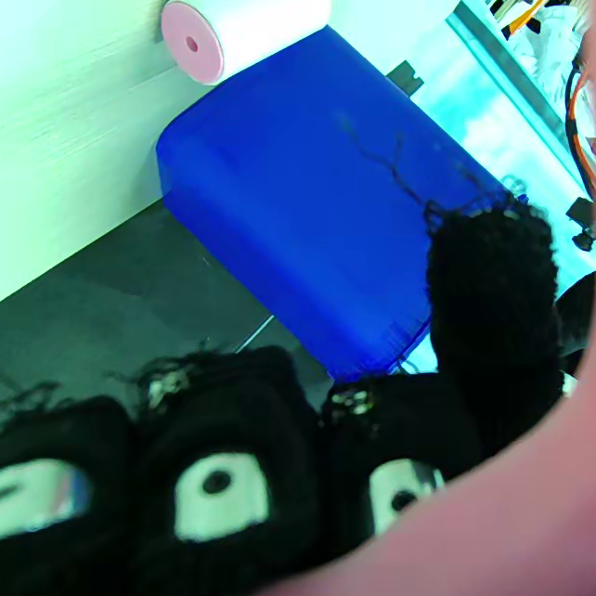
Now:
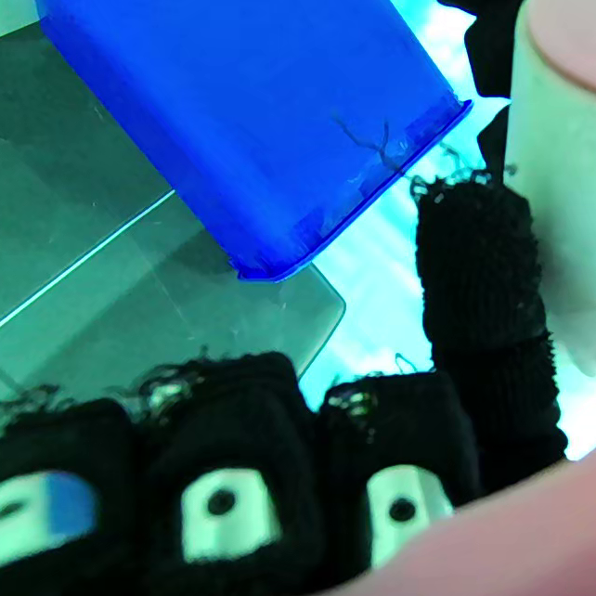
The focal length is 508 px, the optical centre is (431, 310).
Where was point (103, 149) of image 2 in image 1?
[212, 291]
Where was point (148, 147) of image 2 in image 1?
[251, 282]
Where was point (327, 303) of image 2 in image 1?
hidden
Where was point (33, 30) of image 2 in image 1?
[158, 205]
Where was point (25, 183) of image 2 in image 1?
[153, 329]
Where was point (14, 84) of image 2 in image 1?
[141, 250]
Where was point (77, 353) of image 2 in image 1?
hidden
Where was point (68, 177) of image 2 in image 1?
[186, 319]
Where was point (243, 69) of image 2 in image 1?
[329, 205]
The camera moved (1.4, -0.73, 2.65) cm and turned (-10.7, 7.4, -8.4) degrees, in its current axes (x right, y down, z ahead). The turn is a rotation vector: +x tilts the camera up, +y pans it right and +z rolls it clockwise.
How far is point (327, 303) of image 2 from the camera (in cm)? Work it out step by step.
Match in image 1: hidden, so can't triangulate
Estimated depth ≈ 57.2 cm
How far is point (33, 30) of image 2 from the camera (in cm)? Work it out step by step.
Match in image 1: (158, 205)
Lens distortion: small
With the camera's turn undone = (158, 205) rotated by (10.7, -7.4, 8.4) degrees = (72, 35)
Disparity in x = 72 − 33 = 39 px
Pixels from centre = 72 − 431 = -359 px
Depth = (focal length × move right − pixels from centre × move ahead) / disparity = (508 × 1.4 − (-359) × 2.65) / 39 = (711.2 − (-951.35)) / 39 = 1662.55 / 39 = 42.6 cm
